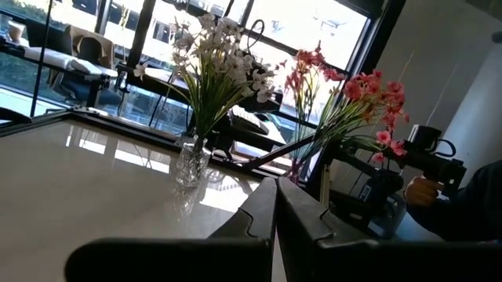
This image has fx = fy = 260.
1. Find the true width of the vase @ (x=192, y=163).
Approximately 6 cm
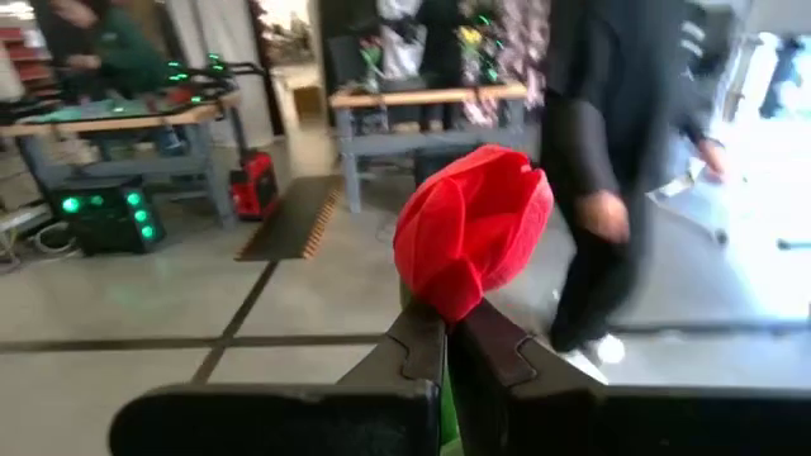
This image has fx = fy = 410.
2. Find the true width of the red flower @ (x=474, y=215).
Approximately 4 cm
